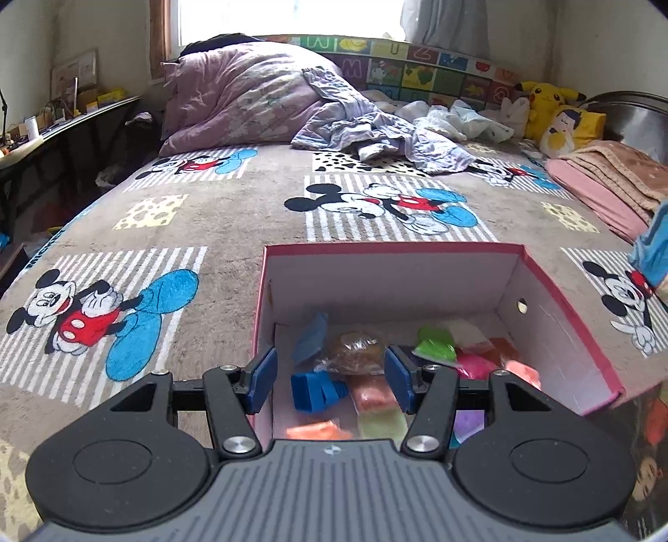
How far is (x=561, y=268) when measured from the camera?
442 mm

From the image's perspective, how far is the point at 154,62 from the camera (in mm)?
1106

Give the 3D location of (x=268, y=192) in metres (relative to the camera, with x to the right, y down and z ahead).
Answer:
(-0.126, -0.174, 0.612)

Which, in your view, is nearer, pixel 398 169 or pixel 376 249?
pixel 376 249

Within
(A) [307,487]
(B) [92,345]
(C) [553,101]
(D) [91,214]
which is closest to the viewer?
(A) [307,487]

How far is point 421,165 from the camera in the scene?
0.77 m

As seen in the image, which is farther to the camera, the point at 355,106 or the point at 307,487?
the point at 355,106

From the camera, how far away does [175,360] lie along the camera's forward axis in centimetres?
28.9

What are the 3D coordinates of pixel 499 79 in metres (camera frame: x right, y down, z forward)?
(0.901, -1.061, 1.238)

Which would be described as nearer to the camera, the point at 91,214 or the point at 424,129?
the point at 91,214

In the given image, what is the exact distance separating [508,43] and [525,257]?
167.5 cm

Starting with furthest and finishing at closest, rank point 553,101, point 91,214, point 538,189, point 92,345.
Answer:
1. point 553,101
2. point 538,189
3. point 91,214
4. point 92,345

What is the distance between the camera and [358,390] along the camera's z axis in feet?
0.79

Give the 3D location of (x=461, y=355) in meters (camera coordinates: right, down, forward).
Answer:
(0.123, 0.074, 0.271)

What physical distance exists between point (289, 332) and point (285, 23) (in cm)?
152.0

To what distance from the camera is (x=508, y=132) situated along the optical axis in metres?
1.07

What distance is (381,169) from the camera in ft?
2.41

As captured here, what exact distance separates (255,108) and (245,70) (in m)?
0.18

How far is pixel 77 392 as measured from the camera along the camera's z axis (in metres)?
0.24

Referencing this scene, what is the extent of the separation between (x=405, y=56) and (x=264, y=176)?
109.2 centimetres

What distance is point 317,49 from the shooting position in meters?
1.16

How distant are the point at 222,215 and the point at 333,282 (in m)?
0.33

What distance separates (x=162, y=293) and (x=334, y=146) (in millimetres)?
678
